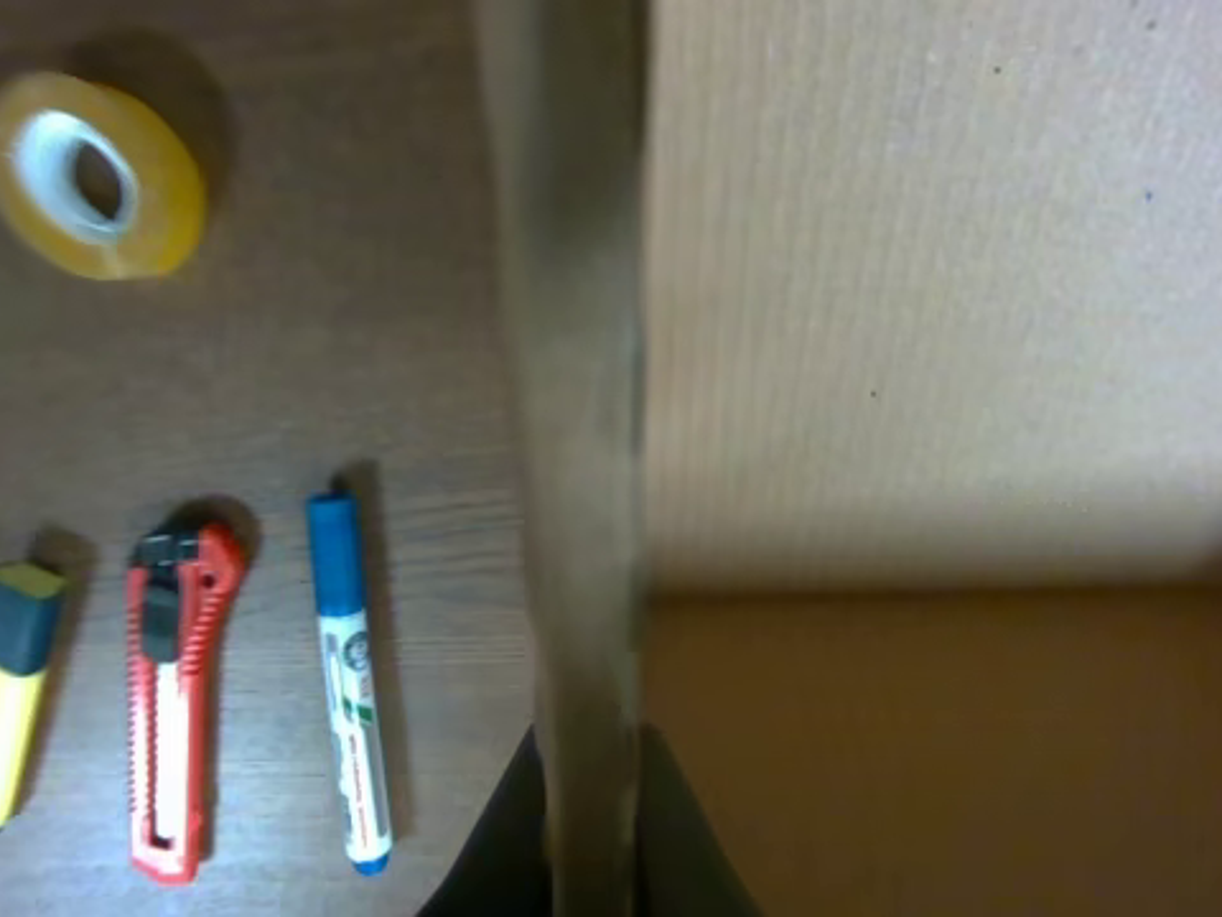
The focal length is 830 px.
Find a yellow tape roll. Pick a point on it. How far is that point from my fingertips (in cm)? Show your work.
Where the fingertips would meet: at (596, 758), depth ≈ 9.5 cm
Yellow tape roll: at (54, 115), depth ≈ 22.9 cm
Forward = object depth - fingertip depth = 22.9 - 9.5 = 13.4 cm
Right of the fingertips ≈ -15.2 cm
Down from the fingertips ≈ -13.0 cm
Distance = √(forward² + right² + down²) = √(13.4² + (-15.2)² + (-13.0)²) = 24.1 cm
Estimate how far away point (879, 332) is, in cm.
22.0
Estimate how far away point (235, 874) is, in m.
0.312
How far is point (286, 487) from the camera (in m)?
0.270
